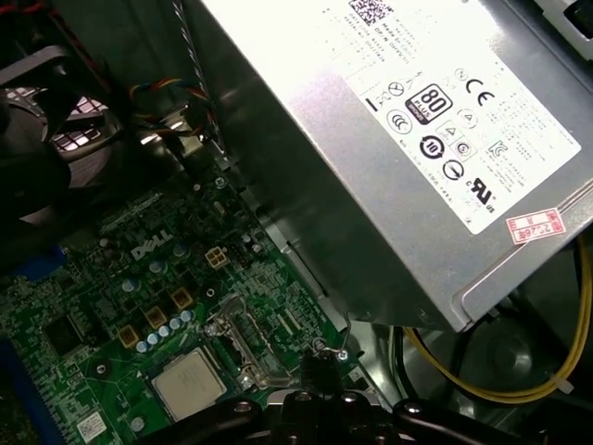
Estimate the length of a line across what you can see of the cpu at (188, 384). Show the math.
Real span ≈ 3.2 cm
Opposite edges: (163, 401), (213, 369)
Span in pixels = √((213 - 163)² + (401 - 369)²) = 59 px
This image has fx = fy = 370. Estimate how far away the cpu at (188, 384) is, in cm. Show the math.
Depth = focal length · real span / span in pixels = 370 · 3.2 / 59 = 20.1 cm
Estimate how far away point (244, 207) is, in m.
0.238
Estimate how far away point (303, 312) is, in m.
0.225
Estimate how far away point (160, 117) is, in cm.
20.3
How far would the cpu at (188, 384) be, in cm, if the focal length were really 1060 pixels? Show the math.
Depth = focal length · real span / span in pixels = 1060 · 3.2 / 59 = 57.5 cm
